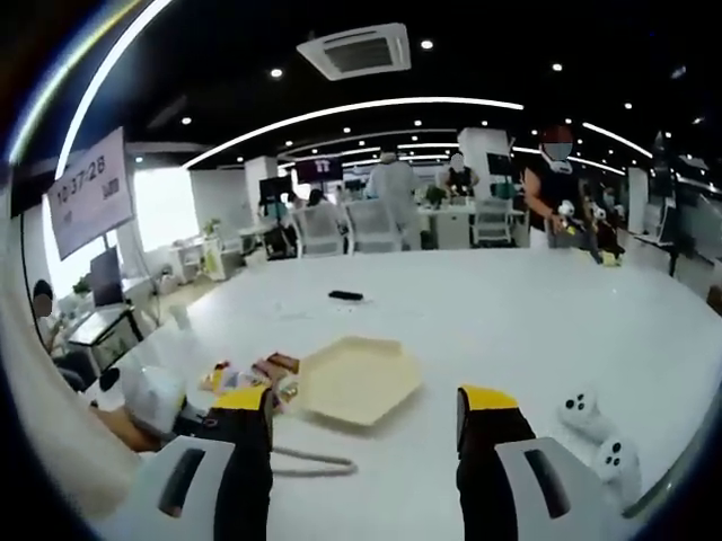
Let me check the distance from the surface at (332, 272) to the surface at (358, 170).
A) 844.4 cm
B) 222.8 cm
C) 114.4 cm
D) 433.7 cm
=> D
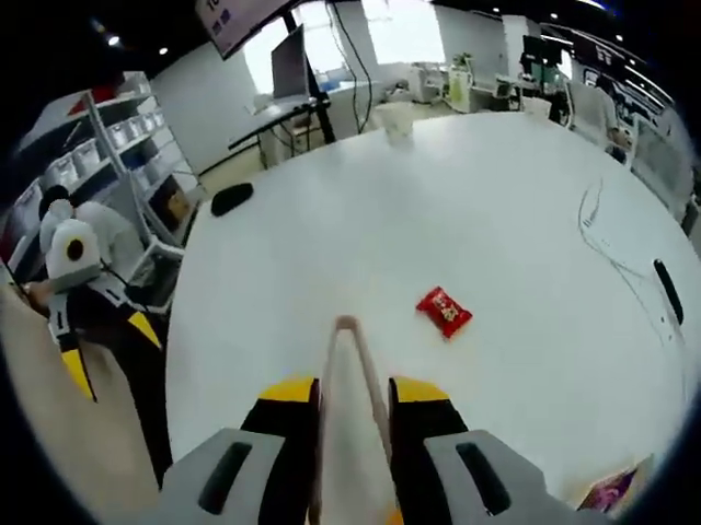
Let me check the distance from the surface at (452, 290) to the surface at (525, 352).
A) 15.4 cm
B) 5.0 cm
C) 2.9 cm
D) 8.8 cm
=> D
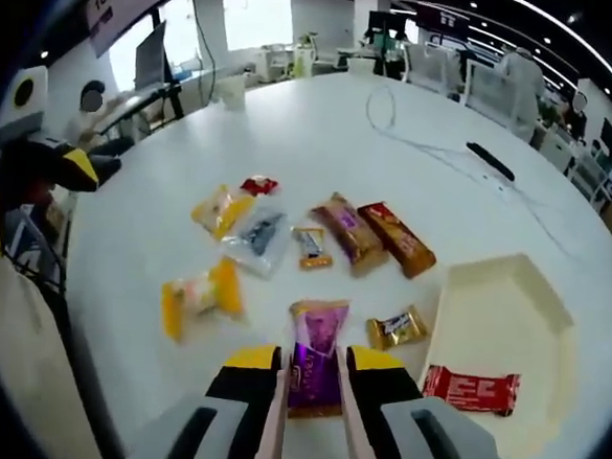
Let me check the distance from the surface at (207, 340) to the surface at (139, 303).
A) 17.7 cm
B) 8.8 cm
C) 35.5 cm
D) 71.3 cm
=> B
